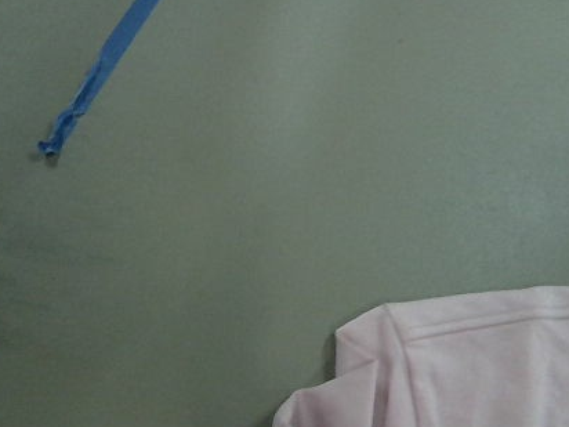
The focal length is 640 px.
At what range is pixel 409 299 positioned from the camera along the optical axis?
0.259 meters

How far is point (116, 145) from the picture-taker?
0.263m

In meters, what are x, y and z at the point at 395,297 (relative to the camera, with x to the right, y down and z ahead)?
(0.045, 0.034, 0.258)

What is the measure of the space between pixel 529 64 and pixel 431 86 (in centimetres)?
5.9

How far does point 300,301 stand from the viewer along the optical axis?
25.0 centimetres

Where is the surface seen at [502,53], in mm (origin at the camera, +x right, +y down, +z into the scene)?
(111, -82, 325)

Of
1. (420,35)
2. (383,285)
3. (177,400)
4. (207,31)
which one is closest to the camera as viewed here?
(177,400)

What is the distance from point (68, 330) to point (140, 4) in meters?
0.152

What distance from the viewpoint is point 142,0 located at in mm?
295

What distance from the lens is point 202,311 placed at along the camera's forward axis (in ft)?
0.791

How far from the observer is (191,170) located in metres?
0.264

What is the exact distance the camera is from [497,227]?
0.281m

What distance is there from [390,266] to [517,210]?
0.069m

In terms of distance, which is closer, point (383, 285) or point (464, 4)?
point (383, 285)

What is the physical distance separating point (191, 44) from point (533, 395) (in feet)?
0.679

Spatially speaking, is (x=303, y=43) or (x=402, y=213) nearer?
(x=402, y=213)

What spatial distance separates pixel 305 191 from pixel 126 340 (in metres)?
0.094

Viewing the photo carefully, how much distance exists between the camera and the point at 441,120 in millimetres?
300

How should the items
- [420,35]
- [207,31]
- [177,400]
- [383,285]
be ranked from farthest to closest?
[420,35] > [207,31] > [383,285] > [177,400]

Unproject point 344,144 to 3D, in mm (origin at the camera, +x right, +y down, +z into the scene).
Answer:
(27, -31, 284)

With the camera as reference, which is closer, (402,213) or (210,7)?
(402,213)

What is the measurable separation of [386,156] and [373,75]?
0.144ft

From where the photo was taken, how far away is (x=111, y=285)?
9.40 inches
